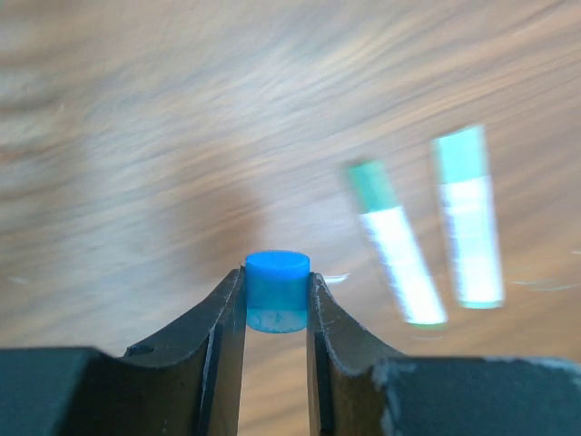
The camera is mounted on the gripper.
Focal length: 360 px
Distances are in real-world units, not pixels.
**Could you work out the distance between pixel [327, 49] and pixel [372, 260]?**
I get 128 mm.

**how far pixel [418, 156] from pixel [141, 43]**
About 166 mm apart.

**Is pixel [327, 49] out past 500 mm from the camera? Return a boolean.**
False

